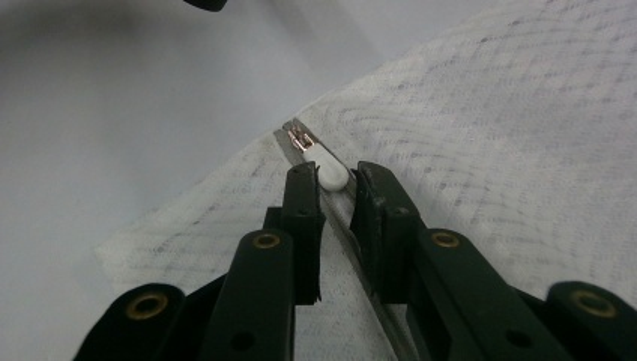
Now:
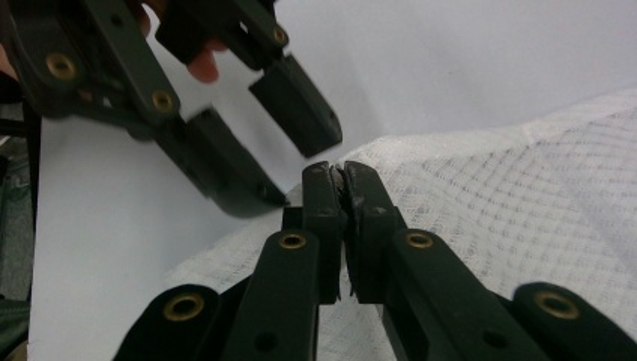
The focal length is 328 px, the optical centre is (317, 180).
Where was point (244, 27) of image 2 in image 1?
moved
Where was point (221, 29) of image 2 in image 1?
moved
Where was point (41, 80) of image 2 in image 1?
moved
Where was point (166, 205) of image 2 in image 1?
[115, 124]
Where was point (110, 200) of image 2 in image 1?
[51, 130]
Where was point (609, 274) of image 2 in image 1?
[631, 110]
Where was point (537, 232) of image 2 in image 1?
[542, 81]
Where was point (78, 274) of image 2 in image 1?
[22, 211]
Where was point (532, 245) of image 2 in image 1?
[538, 96]
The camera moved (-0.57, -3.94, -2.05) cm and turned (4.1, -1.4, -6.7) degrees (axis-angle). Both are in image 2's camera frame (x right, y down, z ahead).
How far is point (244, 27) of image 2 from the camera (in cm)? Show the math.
Same point in image 1: it moved, so can't triangulate
Depth by eye: about 13.1 cm
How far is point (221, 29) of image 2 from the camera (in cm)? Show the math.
Same point in image 1: it moved, so can't triangulate
Depth by eye: about 13.0 cm
